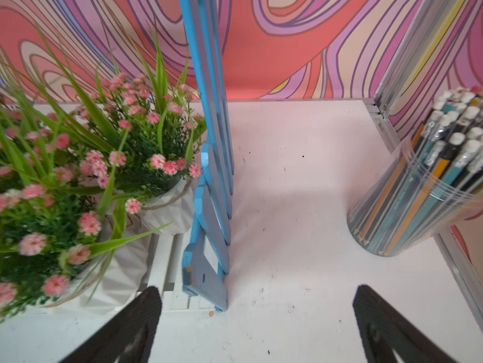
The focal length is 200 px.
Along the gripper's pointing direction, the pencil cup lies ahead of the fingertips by 11 cm.
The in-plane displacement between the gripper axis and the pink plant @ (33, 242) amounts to 13 cm to the left and 0 cm up.
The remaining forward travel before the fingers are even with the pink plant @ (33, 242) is 3 cm.
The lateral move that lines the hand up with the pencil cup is 15 cm to the right.
